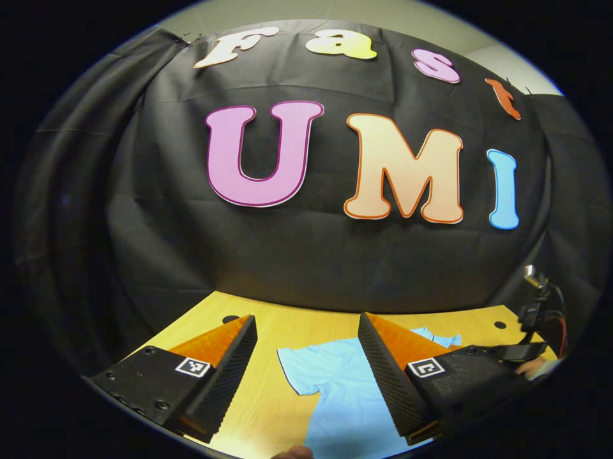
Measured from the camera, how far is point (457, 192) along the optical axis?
417mm

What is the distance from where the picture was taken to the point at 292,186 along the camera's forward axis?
45.8cm

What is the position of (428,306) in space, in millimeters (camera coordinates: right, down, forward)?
(368, 264, 494)

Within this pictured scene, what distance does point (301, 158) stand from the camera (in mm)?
441

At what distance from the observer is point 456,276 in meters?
0.457

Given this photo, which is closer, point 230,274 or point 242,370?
point 242,370

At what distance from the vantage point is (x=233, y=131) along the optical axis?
0.445 meters

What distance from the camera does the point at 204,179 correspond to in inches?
18.93

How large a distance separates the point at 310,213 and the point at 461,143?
1.597 feet

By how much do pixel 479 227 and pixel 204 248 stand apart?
0.786 metres

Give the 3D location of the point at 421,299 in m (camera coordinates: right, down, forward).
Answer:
(0.333, 0.229, 0.491)

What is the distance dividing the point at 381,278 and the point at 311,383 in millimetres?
341

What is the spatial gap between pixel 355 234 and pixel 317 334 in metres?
0.289

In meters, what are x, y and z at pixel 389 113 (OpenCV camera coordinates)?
(0.214, -0.344, 0.419)

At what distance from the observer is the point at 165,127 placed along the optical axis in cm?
45.7

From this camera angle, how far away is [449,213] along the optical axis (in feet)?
1.403

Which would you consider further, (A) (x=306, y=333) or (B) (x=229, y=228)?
(B) (x=229, y=228)

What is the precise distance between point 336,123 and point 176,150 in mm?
455

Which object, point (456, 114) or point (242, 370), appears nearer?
point (242, 370)

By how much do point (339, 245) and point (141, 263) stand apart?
2.086 ft

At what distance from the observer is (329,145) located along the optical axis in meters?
0.440
